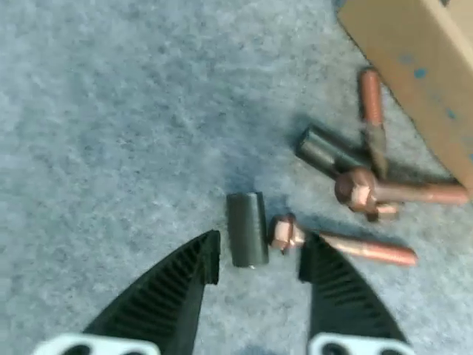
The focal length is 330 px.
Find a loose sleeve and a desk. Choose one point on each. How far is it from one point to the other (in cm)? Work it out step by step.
Loose sleeve: pixel (247, 228), depth ≈ 15.4 cm
Desk: pixel (111, 111), depth ≈ 16.3 cm
Offset in the image plane ≈ 8.7 cm
Depth offset = 16.3 - 15.4 = 0.9 cm
Total distance = sqrt(offset in the image plane^2 + depth offset^2) = sqrt(8.7^2 + 0.9^2) = 8.7 cm
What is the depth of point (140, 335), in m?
0.078
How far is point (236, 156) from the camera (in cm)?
16.7
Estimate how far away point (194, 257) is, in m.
0.110
